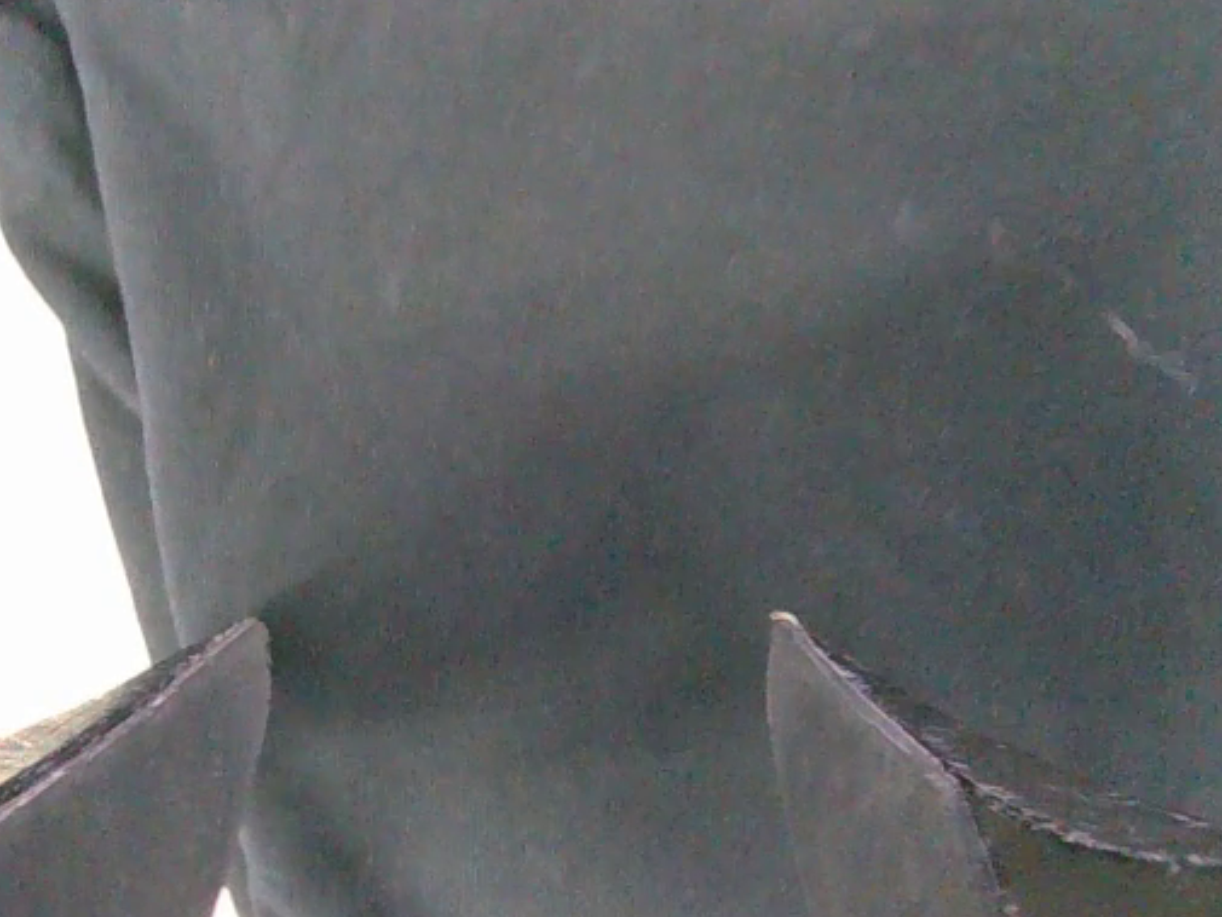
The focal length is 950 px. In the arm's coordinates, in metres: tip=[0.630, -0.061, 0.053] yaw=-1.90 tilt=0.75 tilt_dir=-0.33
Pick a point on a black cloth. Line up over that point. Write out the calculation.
Black cloth: pixel (671, 318)
Where the gripper would land: (517, 627)
Error right in the picture: about 0.026 m
Error up in the picture: about 0.052 m
Picture right, in the arm's axes = (cos(yaw), sin(yaw)) = (cos(-1.90), sin(-1.90)) = (-0.323, -0.946)
Picture up, in the arm's axes = (-sin(yaw), cos(yaw)) = (0.946, -0.323)
Move = error right * picture right + error up * picture up = 0.026 * (-0.323, -0.946) + 0.052 * (0.946, -0.323) = (0.041, -0.041) m
New position = tip + move = (0.630, -0.061) + (0.041, -0.041) = (0.671, -0.102) m
Distance to move = sqrt(0.041^2 + (-0.041)^2) = 0.058 m
Already lined up (within 0.02 m)? 0.058 >= 0.02, so no
